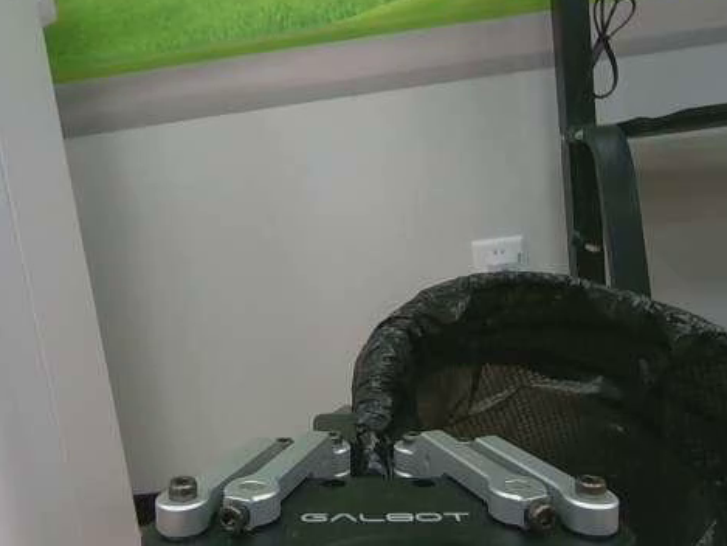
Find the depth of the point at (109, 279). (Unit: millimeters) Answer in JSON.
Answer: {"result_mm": 1006}
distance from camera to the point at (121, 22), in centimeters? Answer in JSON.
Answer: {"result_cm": 94.3}
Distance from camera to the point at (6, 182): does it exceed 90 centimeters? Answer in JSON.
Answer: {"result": false}
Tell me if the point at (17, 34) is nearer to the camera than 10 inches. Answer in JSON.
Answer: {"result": false}
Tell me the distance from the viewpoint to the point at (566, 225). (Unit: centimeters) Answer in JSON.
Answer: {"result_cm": 91.5}
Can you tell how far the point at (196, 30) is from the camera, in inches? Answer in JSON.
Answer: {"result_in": 37.3}
